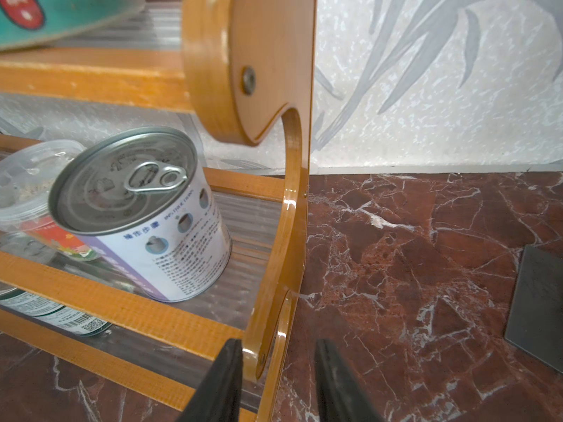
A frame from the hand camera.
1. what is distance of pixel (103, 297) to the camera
6.3 inches
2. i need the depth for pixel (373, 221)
15.0 inches
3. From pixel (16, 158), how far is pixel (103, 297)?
4.5 inches
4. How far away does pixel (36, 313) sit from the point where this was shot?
9.1 inches
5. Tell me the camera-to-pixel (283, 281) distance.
6.5 inches
